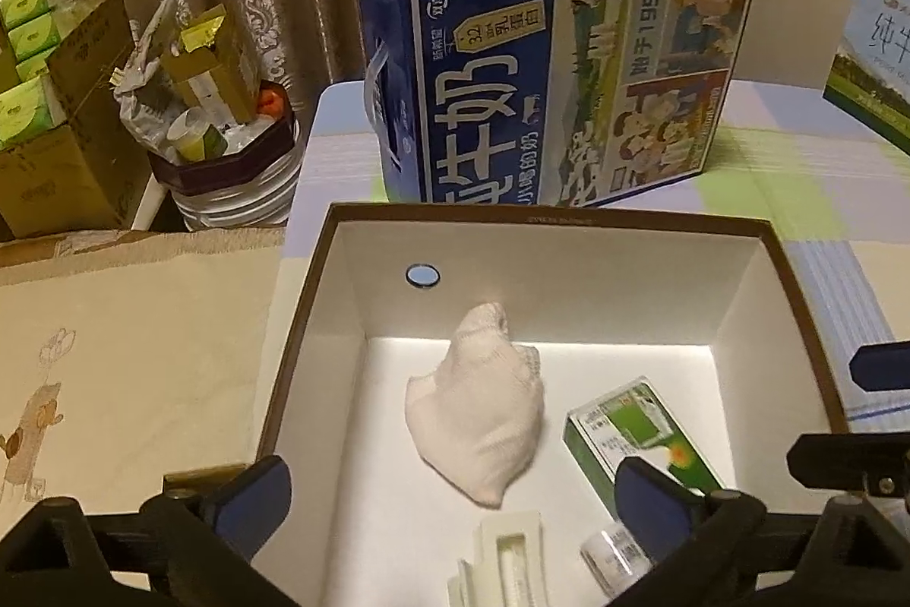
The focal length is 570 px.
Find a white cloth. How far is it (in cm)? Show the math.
Position in the image: (473, 415)
Endpoints: (433, 467), (535, 349)
Size in the image = √((535 - 433)² + (467 - 349)²) = 156 px
Real size ≈ 8.7 cm
Distance = focal length · real size / size in the image = 570 · 8.7 / 156 = 31.8 cm
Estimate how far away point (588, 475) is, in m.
0.314
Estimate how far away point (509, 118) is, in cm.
35.3
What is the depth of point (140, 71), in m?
0.828
